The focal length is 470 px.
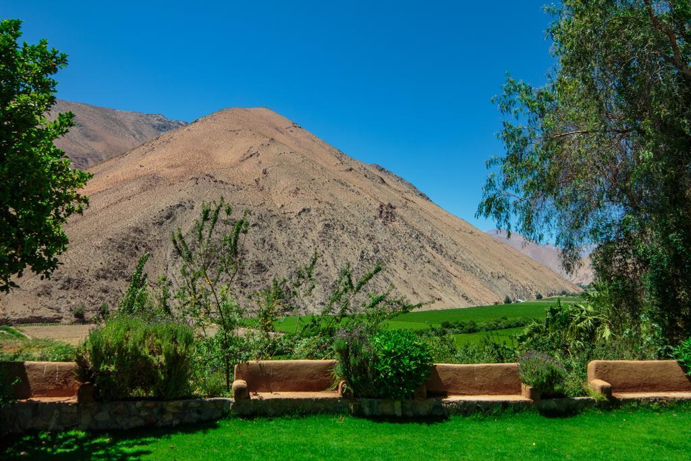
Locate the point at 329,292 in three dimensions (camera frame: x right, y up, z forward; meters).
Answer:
(-1.59, -6.24, 47.22)

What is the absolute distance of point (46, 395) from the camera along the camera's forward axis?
685 cm

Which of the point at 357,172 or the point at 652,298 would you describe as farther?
the point at 357,172

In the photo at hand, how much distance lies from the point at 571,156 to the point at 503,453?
317 inches

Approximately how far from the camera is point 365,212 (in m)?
60.6

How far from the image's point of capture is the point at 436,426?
23.0 feet

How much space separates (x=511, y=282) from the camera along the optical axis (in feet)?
223

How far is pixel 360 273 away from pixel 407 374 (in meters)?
43.6

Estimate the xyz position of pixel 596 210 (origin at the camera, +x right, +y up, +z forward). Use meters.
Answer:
(6.15, 0.48, 11.49)

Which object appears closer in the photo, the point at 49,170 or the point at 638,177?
the point at 49,170

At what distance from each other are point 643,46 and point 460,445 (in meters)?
9.80

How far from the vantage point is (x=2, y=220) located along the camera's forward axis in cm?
735

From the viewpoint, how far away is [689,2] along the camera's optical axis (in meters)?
10.2

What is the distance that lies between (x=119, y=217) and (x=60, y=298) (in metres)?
12.4

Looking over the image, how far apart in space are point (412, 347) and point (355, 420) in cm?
140

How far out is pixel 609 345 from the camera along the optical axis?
10.2 m

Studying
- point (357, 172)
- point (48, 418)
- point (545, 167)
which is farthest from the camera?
point (357, 172)

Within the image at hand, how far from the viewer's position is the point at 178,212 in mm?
49562

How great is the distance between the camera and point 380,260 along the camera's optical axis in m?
53.4

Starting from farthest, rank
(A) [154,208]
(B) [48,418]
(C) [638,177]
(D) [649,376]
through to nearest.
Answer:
(A) [154,208] → (C) [638,177] → (D) [649,376] → (B) [48,418]

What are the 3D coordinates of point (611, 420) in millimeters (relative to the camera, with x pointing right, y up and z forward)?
(4188, -2983, 7391)

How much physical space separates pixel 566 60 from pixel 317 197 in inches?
1872

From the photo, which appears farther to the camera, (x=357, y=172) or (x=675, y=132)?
(x=357, y=172)
